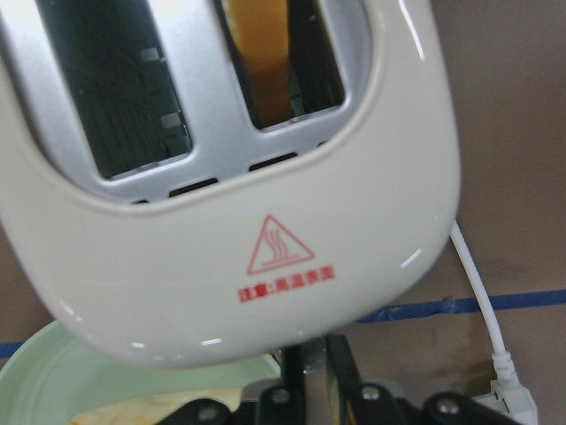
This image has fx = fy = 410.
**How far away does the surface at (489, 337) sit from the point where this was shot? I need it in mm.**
approx. 272 mm

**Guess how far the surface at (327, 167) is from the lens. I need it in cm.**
approx. 10.5 cm

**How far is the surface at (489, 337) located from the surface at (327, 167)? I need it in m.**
approx. 0.230 m

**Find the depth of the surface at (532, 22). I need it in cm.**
approx. 26.0 cm

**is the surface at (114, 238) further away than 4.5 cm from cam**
yep

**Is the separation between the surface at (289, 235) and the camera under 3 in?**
nope

